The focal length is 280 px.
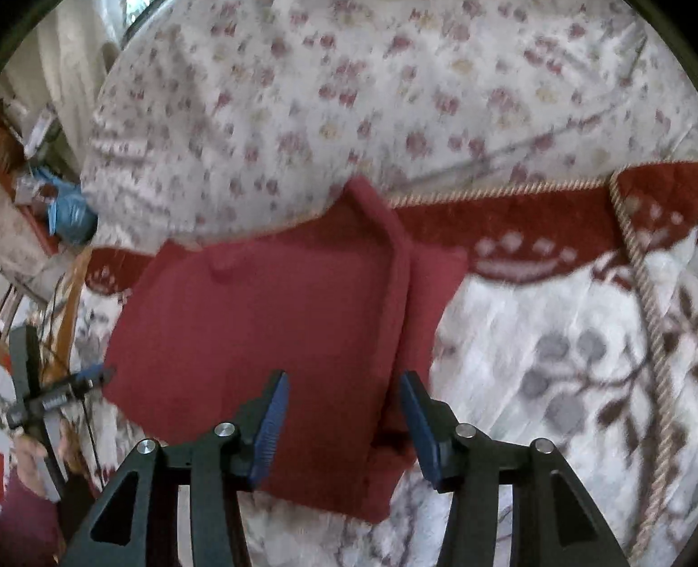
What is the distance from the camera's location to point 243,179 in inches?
14.32

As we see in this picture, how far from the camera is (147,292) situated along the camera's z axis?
0.959 ft

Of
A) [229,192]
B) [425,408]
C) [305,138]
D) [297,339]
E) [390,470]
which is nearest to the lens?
[425,408]

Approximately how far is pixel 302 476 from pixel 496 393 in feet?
0.416

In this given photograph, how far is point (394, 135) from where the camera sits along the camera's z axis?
277mm

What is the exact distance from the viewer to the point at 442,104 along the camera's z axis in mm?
244

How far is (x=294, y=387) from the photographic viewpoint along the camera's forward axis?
0.553ft

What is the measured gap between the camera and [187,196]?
1.355 feet

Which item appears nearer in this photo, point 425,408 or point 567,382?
point 425,408

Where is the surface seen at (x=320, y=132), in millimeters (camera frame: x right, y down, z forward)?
(-33, -185, 301)

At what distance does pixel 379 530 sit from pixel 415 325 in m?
0.126

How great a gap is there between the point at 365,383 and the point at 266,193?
30.8cm

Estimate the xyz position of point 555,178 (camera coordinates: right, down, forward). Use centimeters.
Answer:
(23.3, -12.4, 23.3)

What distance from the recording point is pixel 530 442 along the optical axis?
11.3cm

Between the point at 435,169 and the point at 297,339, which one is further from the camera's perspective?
the point at 435,169

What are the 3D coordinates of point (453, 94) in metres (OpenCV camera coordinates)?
(0.114, -0.209, 0.235)

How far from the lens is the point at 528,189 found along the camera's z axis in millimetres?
250

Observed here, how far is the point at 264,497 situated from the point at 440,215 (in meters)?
0.307

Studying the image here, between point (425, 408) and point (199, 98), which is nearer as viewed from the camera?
point (425, 408)

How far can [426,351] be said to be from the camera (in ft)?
0.497

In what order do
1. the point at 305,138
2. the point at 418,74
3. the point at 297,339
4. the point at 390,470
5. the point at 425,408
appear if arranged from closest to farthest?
the point at 425,408 → the point at 390,470 → the point at 297,339 → the point at 418,74 → the point at 305,138

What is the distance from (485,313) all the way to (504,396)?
0.211ft

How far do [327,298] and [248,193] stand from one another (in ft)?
0.844
